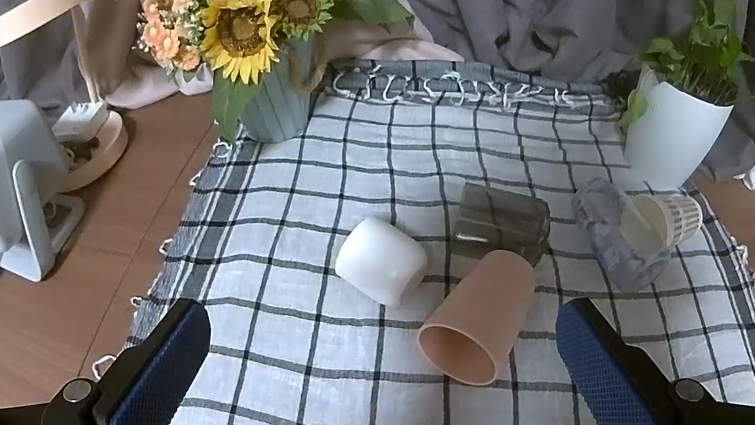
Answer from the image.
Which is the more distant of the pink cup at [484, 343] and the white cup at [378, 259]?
white cup
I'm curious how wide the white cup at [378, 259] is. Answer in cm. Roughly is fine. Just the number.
7
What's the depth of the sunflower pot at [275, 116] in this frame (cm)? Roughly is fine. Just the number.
54
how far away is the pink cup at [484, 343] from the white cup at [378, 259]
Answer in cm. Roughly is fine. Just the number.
12
